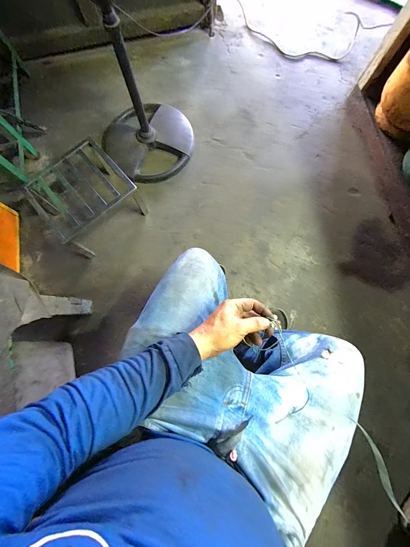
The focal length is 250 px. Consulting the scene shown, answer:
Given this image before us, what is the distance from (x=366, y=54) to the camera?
1289mm

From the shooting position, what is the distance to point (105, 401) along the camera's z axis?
1.075 ft

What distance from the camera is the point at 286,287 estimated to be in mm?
1039

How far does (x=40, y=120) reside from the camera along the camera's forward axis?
118.3 centimetres

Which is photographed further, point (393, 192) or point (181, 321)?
point (393, 192)

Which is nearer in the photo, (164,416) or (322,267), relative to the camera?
(164,416)

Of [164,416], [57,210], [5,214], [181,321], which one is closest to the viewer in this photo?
[164,416]

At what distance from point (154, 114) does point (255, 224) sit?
0.695 metres

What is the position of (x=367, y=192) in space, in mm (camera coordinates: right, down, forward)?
(748, -372, 1130)

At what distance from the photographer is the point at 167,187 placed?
3.791ft

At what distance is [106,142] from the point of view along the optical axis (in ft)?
3.806

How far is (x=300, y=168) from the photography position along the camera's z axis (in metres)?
1.161

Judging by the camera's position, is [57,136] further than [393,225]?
Yes

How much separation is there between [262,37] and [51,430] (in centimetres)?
188.2

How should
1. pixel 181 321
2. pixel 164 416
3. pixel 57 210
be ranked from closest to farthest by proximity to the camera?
pixel 164 416 < pixel 181 321 < pixel 57 210

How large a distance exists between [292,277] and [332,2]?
1586mm

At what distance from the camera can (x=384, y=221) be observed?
1.099 metres

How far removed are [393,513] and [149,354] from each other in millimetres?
1160

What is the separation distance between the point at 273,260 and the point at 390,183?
61.1 centimetres

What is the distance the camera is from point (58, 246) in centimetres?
107.6

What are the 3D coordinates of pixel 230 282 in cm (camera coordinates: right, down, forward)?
(11.3, 3.9, 107.2)

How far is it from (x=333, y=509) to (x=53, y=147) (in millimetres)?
2011

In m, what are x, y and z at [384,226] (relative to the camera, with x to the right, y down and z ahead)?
(0.813, -0.212, 1.114)
